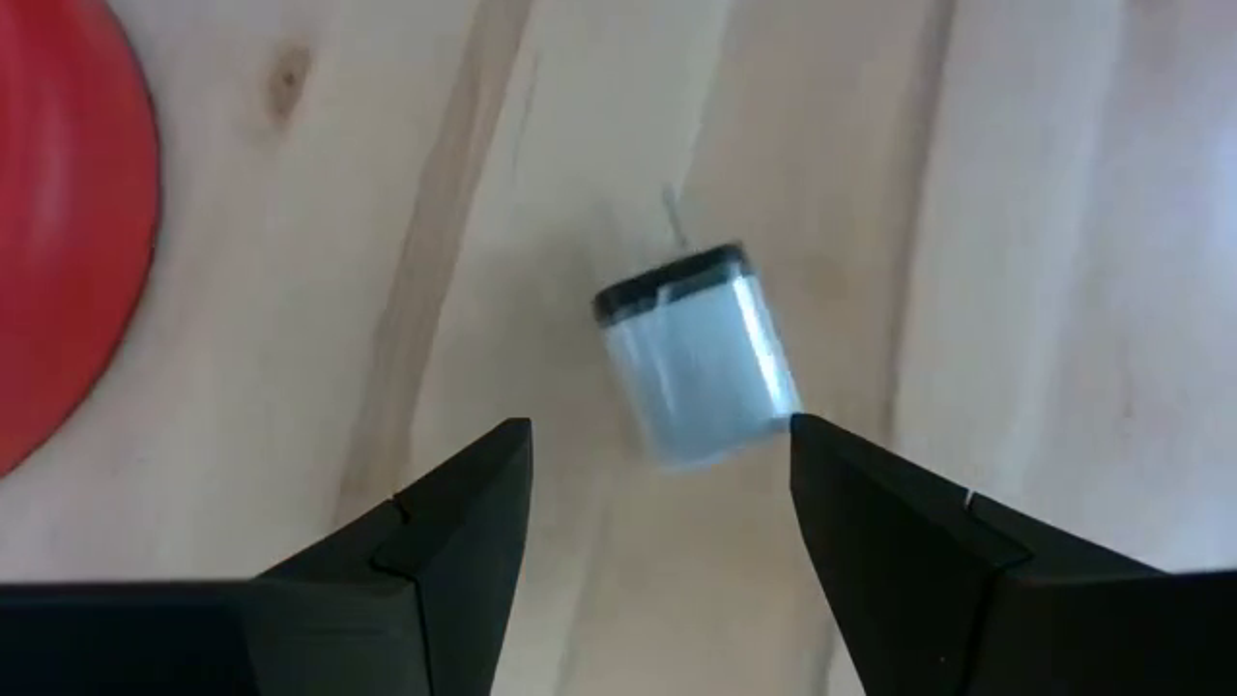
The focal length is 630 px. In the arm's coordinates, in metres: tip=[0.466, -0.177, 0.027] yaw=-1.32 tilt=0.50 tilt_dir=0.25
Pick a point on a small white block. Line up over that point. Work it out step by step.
Small white block: pixel (696, 368)
Spot straight below the gripper: (673, 451)
Gap right in the image ≈ 0.004 m
Gap up in the image ≈ 0.015 m
Image right, in the arm's axes = (cos(yaw), sin(yaw)) = (cos(-1.32), sin(-1.32)) = (0.248, -0.969)
Image up, in the arm's axes = (-sin(yaw), cos(yaw)) = (0.969, 0.248)
Move = gap right × image right + gap up × image up = 0.004 × (0.248, -0.969) + 0.015 × (0.969, 0.248) = (0.016, 0.000) m
New position = tip + move = (0.466, -0.177) + (0.016, 0.000) = (0.482, -0.177) m
Length of the move = √(0.016² + 0.000²) = 0.016 m
Lined up before moving (within 0.02 m)? 0.016 < 0.02, so yes
